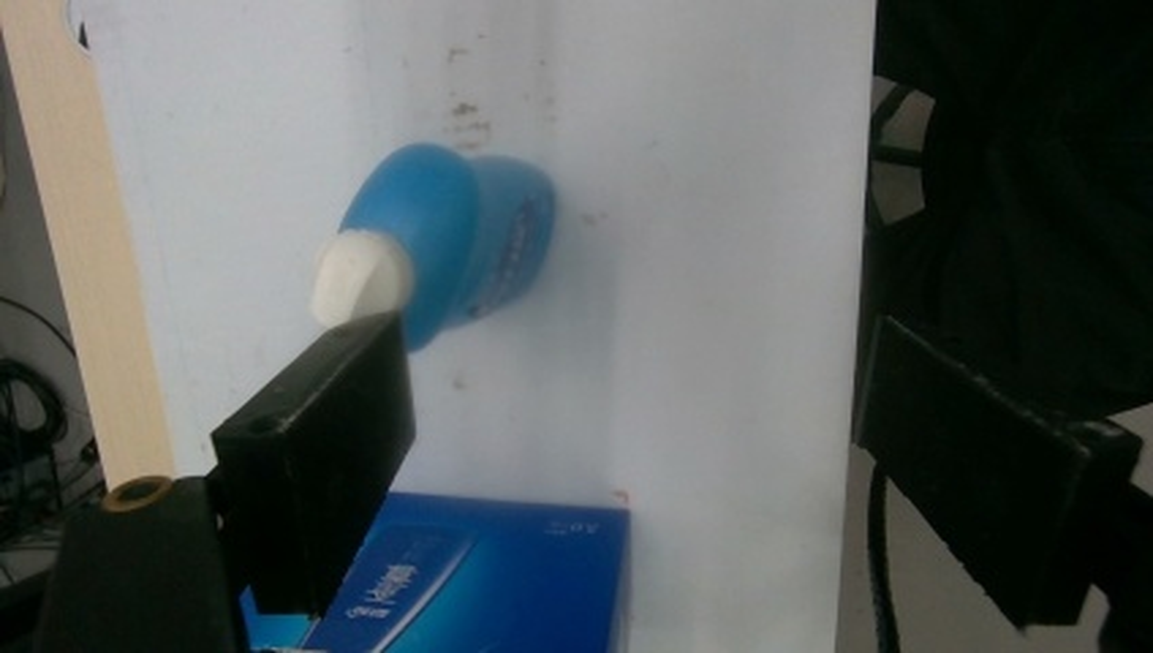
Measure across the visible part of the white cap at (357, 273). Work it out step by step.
True span ≈ 3.2 cm
Opposite edges: (316, 285), (410, 259)
Span in the image = √((410 - 316)² + (285 - 259)²) = 98 px
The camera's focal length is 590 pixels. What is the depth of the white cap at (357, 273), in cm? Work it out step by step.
Depth = focal length × true span / span in the image = 590 × 3.2 / 98 = 19.3 cm
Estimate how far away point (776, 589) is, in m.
0.405
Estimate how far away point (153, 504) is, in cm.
6.5
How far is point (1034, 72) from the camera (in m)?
0.419
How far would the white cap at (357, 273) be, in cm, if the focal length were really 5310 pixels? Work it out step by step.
Depth = focal length × true span / span in the image = 5310 × 3.2 / 98 = 173.4 cm
